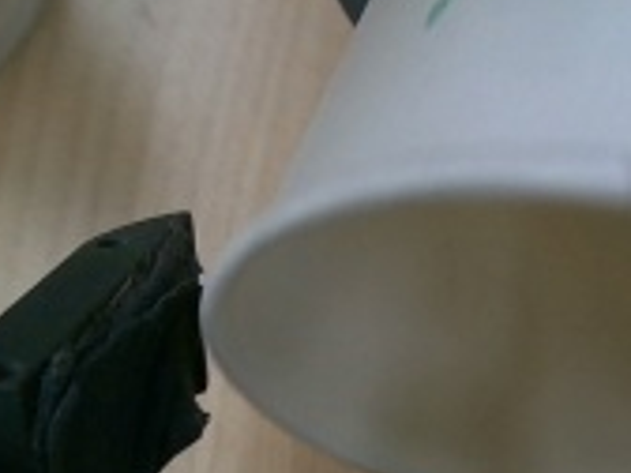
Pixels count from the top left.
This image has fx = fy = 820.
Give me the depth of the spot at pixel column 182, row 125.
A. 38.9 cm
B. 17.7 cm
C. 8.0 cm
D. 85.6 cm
B.
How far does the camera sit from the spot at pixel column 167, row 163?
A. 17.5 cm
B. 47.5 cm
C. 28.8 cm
A.
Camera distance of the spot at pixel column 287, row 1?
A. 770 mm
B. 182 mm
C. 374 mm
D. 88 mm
B.
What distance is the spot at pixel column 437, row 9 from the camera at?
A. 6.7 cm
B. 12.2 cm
A.
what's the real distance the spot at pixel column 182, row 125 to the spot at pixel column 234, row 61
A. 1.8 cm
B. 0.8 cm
A.
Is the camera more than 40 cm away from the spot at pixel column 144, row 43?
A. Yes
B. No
B.
